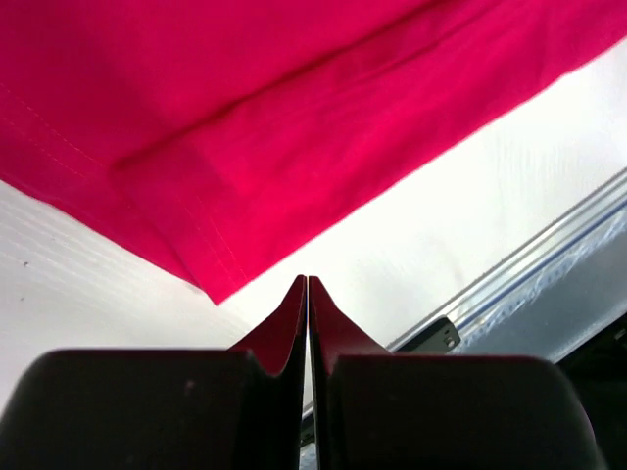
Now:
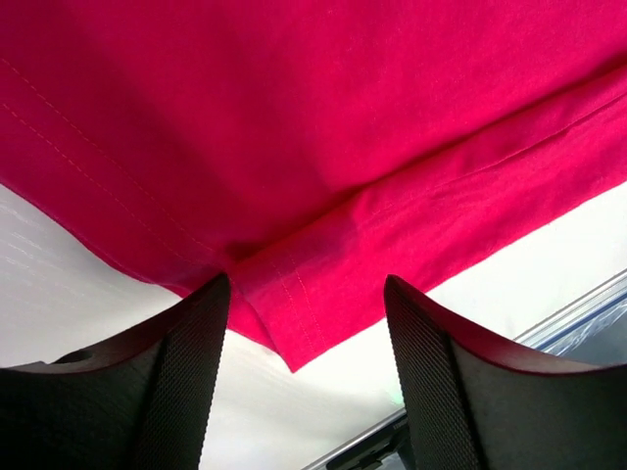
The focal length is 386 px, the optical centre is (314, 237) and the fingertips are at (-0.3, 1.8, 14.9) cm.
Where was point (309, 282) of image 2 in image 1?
[207, 199]
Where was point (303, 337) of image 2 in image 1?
[219, 266]
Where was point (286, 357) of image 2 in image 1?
[206, 289]
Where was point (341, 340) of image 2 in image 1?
[261, 271]
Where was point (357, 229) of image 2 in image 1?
[242, 142]
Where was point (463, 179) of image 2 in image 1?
[342, 92]
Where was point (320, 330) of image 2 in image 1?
[236, 259]
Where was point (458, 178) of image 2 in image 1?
[336, 91]
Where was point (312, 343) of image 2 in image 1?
[230, 273]
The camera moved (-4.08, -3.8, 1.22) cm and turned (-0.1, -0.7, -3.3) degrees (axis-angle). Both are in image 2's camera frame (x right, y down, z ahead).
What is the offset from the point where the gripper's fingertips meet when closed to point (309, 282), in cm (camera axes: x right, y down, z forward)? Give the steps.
In image 1: (207, 199)
Lens distortion: small
With the camera's turn undone = (207, 199) rotated by (0.1, 0.7, 3.3) degrees = (214, 193)
Disparity in x = 214 - 309 = -95 px
Pixels from centre = 214 - 314 = -100 px
Depth = (focal length × move right - pixels from centre × move ahead) / disparity = (386 × (-4.08) - (-100) × 1.22) / (-95) = (-1574.88 - (-122)) / (-95) = -1452.88 / (-95) = 15.3 cm
Right of the camera = (x - centre x) × depth / focal length = (309 - 314) × 15.3 / 386 = -0.2 cm
Down from the camera = (y - centre y) × depth / focal length = (282 - 237) × 15.3 / 386 = 1.8 cm
From the fingertips = (right, down, depth) - fingertips = (-0.2, 1.8, 15.3) - (-0.3, 1.8, 14.9) = (0.1, 0.0, 0.4) cm
Is that point where the fingertips would close? yes
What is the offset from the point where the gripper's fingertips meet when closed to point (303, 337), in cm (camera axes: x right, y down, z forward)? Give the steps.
In image 1: (219, 266)
Lens distortion: small
With the camera's turn undone = (219, 266) rotated by (0.1, 0.7, 3.3) degrees = (223, 260)
Disparity in x = 223 - 303 = -80 px
Pixels from centre = 223 - 314 = -91 px
Depth = (focal length × move right - pixels from centre × move ahead) / disparity = (386 × (-4.08) - (-91) × 1.22) / (-80) = (-1574.88 - (-111.02)) / (-80) = -1463.86 / (-80) = 18.3 cm
Right of the camera = (x - centre x) × depth / focal length = (303 - 314) × 18.3 / 386 = -0.5 cm
Down from the camera = (y - centre y) × depth / focal length = (337 - 237) × 18.3 / 386 = 4.7 cm
From the fingertips = (right, down, depth) - fingertips = (-0.5, 4.7, 18.3) - (-0.3, 1.8, 14.9) = (-0.2, 2.9, 3.4) cm
Is that point where the fingertips would close? no
